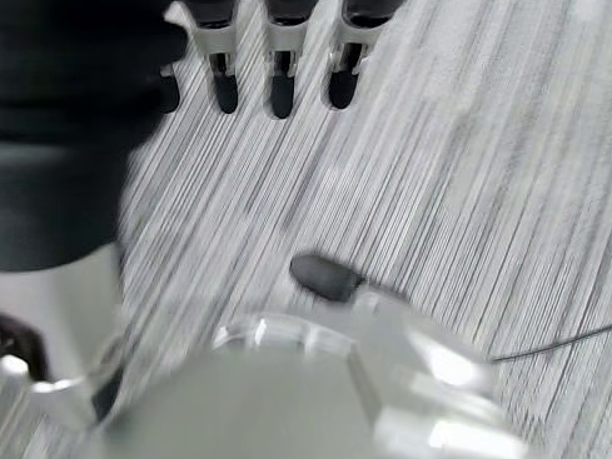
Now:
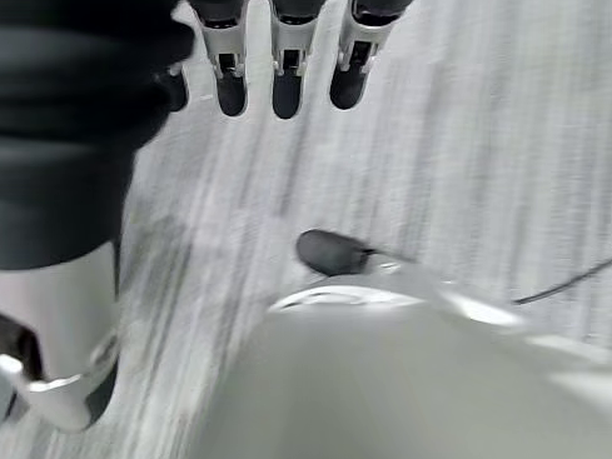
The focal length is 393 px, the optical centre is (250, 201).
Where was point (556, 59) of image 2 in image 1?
[577, 127]
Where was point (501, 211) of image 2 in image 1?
[496, 265]
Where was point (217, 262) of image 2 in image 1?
[211, 261]
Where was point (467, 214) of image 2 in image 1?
[463, 261]
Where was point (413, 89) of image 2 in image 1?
[434, 130]
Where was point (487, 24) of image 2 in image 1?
[517, 80]
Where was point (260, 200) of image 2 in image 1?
[265, 210]
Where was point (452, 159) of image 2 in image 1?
[459, 205]
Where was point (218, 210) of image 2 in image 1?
[222, 211]
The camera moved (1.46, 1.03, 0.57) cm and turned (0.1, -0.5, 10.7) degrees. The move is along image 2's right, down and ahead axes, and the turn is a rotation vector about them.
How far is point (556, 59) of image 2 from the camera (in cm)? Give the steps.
Same point in image 1: (577, 127)
Lens distortion: small
Corrected for the turn = (577, 127) rotated by (-0.1, 0.5, -10.7) degrees = (563, 67)
Shift in y = 67 - 59 = 8 px, too small to triangulate
Depth ≈ 57.9 cm
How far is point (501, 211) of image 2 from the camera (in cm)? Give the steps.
Same point in image 1: (496, 265)
Lens distortion: small
Corrected for the turn = (496, 265) rotated by (-0.1, 0.5, -10.7) degrees = (509, 219)
Shift in x = 509 - 501 = 8 px, too small to triangulate
Depth ≈ 55.6 cm
